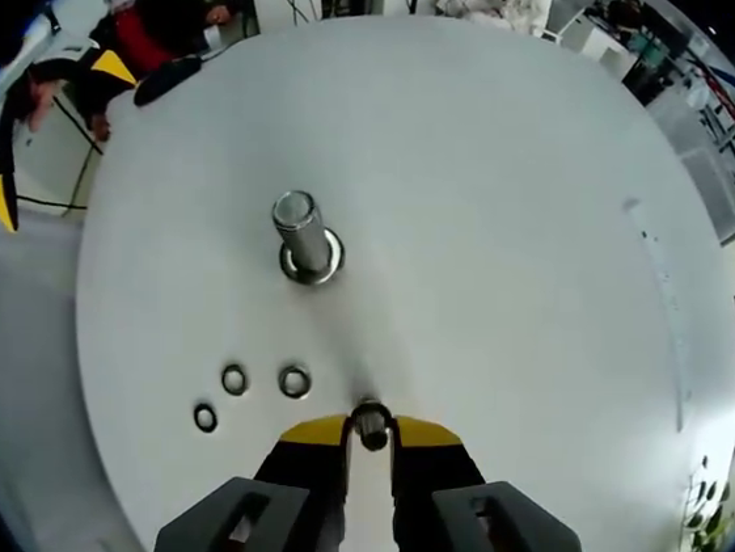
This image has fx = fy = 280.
Q1. Distance of the small upright bolt at pixel (374, 422) from the lens?
A1. about 11.2 centimeters

Q2. Would the surface at (267, 68) be farther from the viewpoint than the surface at (467, 290)? (Y/N)
A2. Y

Q3. From where this photo was taken, how far away is the surface at (393, 397)?
A3. about 14.2 centimeters

Q4. which is nearer, the surface at (375, 535) or the surface at (569, 185)
A4. the surface at (375, 535)

